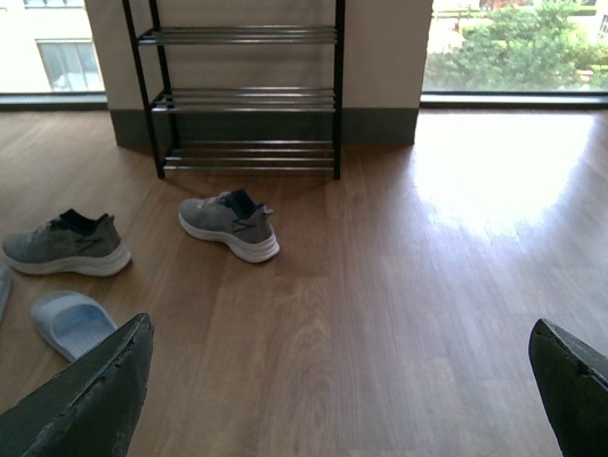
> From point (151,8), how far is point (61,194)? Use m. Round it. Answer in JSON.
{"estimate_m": 0.5}
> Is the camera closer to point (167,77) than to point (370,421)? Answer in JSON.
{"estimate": false}
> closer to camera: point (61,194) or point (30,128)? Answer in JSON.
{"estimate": "point (61,194)"}
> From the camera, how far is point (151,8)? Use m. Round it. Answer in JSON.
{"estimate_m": 1.1}
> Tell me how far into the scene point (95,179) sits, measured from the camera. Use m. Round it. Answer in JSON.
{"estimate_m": 1.3}
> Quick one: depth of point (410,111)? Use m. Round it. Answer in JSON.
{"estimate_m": 1.4}
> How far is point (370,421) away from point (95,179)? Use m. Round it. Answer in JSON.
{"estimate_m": 1.0}
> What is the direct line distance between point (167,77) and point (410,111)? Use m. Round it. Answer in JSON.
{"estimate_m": 0.7}
